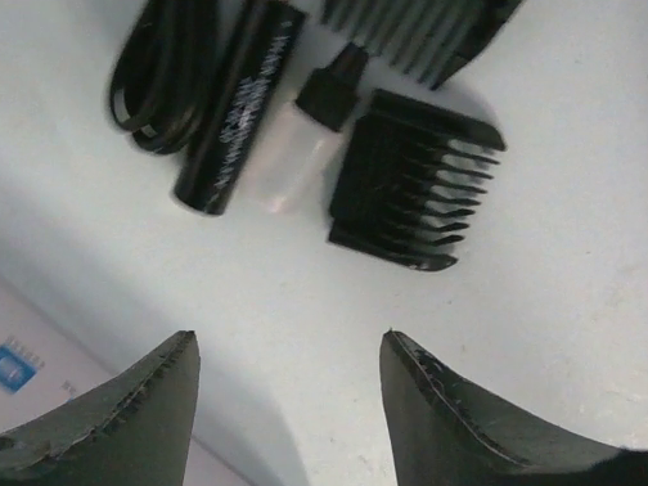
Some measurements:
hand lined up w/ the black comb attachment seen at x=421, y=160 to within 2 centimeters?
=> no
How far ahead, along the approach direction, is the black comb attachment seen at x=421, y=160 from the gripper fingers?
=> About 50 millimeters.
